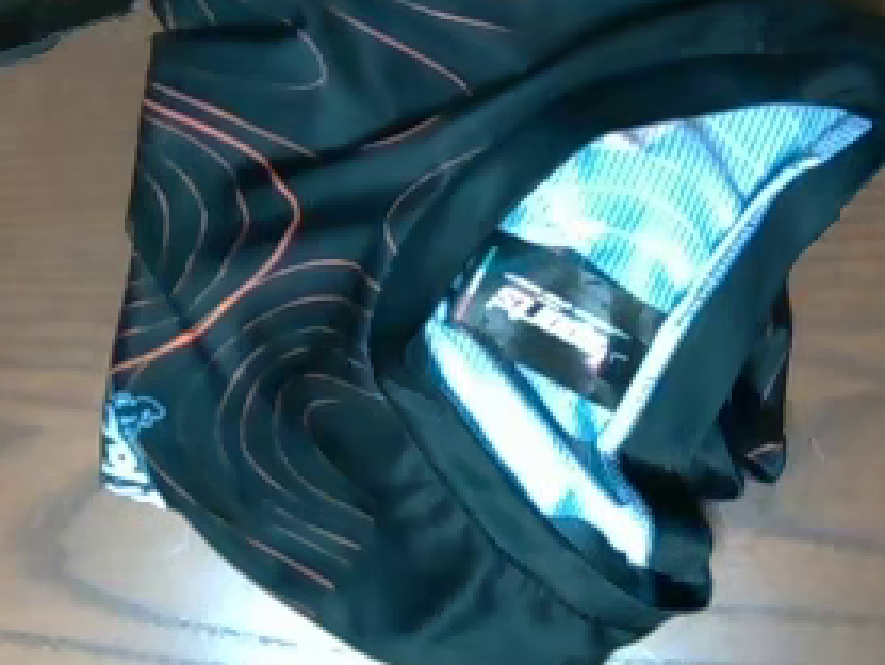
Whats the length of the dark label @ (541, 305) Approximately 5.3 cm.
Width of the dark label @ (541, 305) please. Approximately 3.3 cm.
